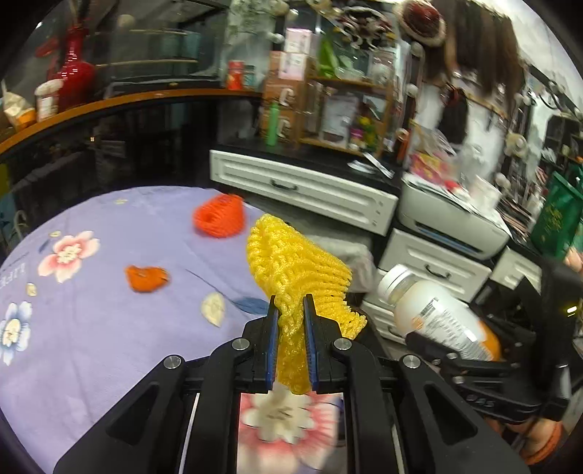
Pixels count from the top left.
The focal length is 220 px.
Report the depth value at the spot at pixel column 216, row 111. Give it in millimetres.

1213 millimetres.

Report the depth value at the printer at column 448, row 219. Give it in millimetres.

547 millimetres.

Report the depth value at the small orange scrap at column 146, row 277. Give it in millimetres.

241 millimetres.

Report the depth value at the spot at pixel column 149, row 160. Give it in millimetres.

1303 millimetres.

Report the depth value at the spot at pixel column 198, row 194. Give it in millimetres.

485 millimetres.

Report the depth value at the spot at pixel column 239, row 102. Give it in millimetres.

1146 millimetres.

